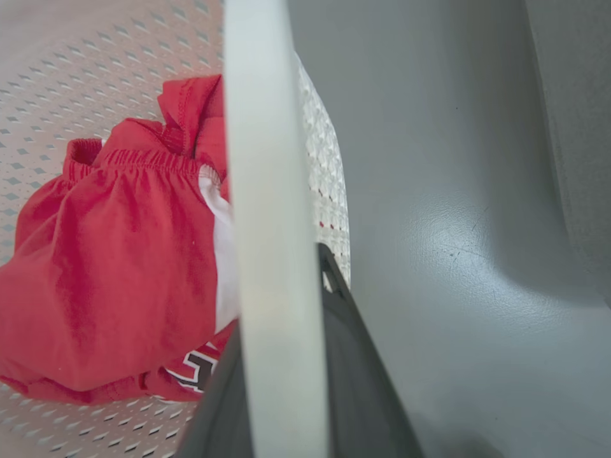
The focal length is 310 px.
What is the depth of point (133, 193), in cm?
14.6
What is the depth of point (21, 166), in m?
0.205
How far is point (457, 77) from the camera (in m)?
0.173
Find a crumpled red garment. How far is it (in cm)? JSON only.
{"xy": [115, 273], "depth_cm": 13.6}
